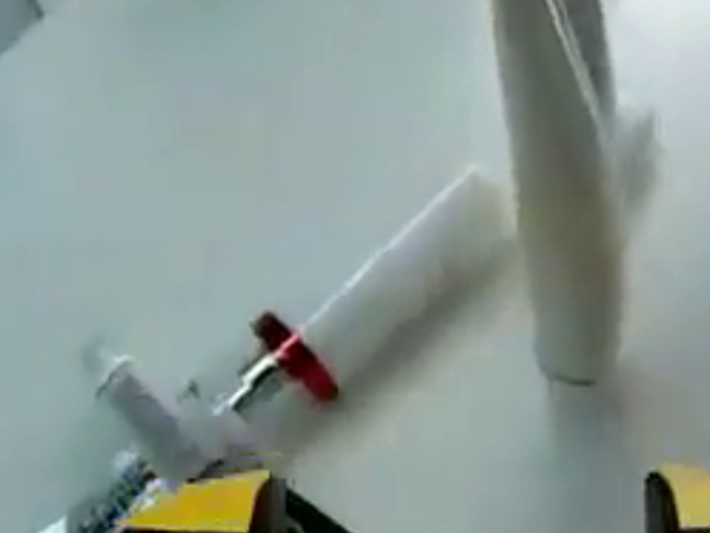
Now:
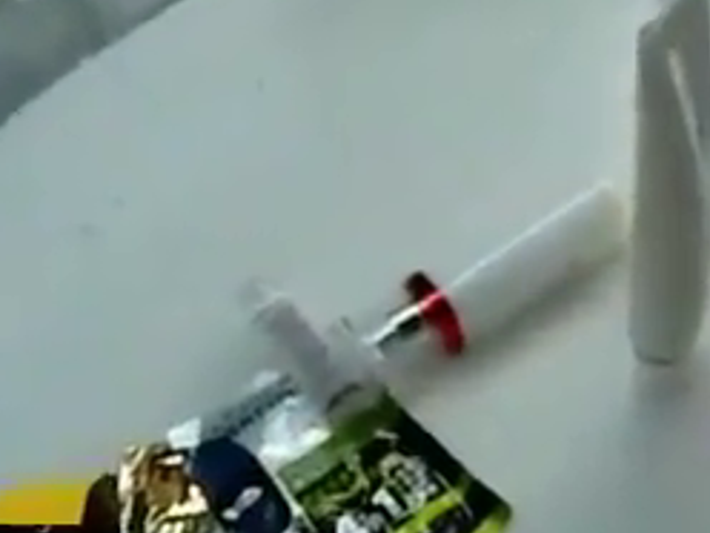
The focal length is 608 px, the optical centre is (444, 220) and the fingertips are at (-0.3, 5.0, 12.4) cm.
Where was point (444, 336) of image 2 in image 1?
[310, 386]
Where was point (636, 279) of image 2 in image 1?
[533, 278]
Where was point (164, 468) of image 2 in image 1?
out of view
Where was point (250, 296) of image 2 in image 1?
[93, 365]
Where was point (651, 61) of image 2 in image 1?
out of view
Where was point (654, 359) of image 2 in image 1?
[568, 378]
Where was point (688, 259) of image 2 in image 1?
[592, 245]
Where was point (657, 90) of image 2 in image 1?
[520, 7]
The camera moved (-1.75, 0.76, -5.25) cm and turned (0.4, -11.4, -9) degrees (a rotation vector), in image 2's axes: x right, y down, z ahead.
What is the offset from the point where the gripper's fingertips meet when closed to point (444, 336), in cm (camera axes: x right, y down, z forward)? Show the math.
Match in image 1: (310, 386)
Lens distortion: too large to triangulate
Depth ≈ 29.6 cm
Right of the camera = (x − centre x) × depth ÷ focal length = (444 − 444) × 29.6 ÷ 608 = 0.0 cm
Down from the camera = (y − centre y) × depth ÷ focal length = (336 − 220) × 29.6 ÷ 608 = 5.6 cm
From the fingertips = (right, down, depth) − fingertips = (0.0, 5.6, 29.6) − (-0.3, 5.0, 12.4) = (0.3, 0.6, 17.2) cm
Between the fingers? no
